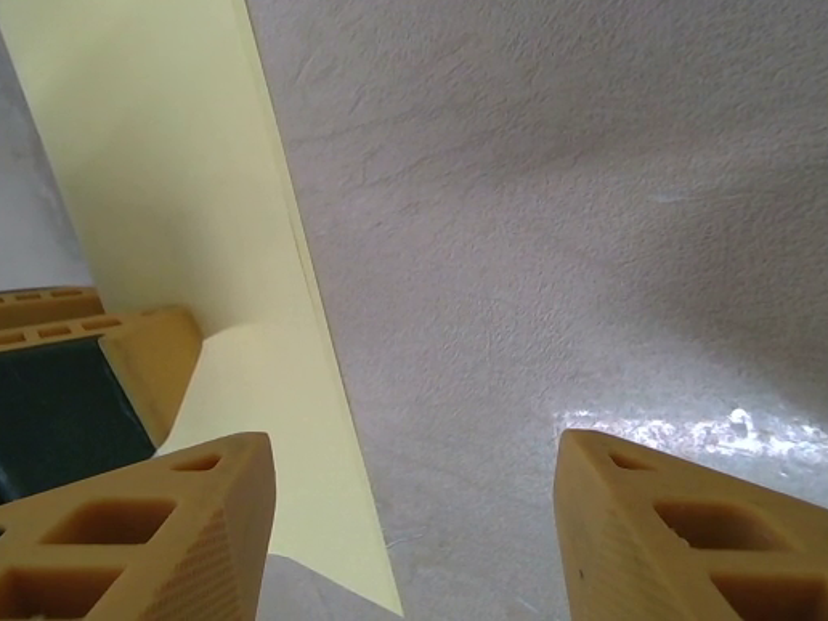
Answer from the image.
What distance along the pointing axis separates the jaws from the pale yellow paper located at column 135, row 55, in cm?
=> The forward offset of the pale yellow paper located at column 135, row 55 from the gripper's fingertips along the approach axis is 11.7 centimetres.
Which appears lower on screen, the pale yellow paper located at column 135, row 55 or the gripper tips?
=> In the picture, the gripper tips appear lower than the pale yellow paper located at column 135, row 55.
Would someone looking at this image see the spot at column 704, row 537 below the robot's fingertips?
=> Yes.
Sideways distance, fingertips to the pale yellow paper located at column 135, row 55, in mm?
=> Seen from the wrist camera, the pale yellow paper located at column 135, row 55 is offset from the fingertips by 82 millimetres to the left.
